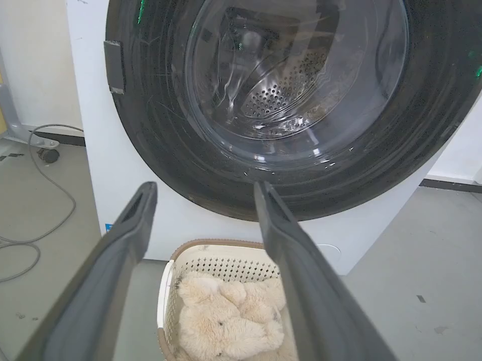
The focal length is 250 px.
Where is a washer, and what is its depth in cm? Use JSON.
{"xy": [305, 94], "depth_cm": 40.1}
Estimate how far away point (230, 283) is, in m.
0.458
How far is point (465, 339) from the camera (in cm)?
54.2
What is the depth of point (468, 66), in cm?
28.7
